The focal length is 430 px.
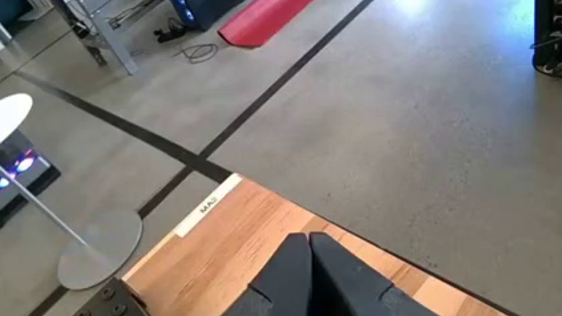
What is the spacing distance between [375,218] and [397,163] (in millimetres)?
214

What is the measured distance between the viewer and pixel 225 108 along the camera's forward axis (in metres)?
2.011

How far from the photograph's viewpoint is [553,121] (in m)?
1.238

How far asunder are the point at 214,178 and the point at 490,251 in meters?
0.993

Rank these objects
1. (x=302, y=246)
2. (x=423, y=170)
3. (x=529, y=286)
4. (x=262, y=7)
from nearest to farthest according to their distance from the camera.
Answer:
(x=302, y=246) → (x=529, y=286) → (x=423, y=170) → (x=262, y=7)

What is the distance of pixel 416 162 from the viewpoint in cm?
132.4

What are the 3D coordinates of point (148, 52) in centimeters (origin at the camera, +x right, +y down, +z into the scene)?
(-92.0, -72.7, 296.3)

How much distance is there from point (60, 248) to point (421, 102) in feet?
5.026

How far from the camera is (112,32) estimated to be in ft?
8.712

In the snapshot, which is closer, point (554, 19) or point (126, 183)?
point (554, 19)

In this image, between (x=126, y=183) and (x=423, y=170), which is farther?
(x=126, y=183)

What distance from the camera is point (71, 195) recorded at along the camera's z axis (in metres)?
1.987

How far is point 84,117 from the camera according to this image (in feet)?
8.512

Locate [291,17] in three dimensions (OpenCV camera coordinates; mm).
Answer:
(55, -779, 2439)

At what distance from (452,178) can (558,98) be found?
15.89 inches

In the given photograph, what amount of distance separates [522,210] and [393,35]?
1.066 metres

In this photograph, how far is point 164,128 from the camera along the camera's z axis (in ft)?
6.903

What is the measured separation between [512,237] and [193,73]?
1.855 meters

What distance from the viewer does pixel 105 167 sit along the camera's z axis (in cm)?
205.2

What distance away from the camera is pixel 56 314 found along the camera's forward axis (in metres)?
1.468

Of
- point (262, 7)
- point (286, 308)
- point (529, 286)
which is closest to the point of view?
point (286, 308)

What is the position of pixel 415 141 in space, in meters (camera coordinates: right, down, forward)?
(0.425, -0.052, 1.392)

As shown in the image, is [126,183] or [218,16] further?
[218,16]
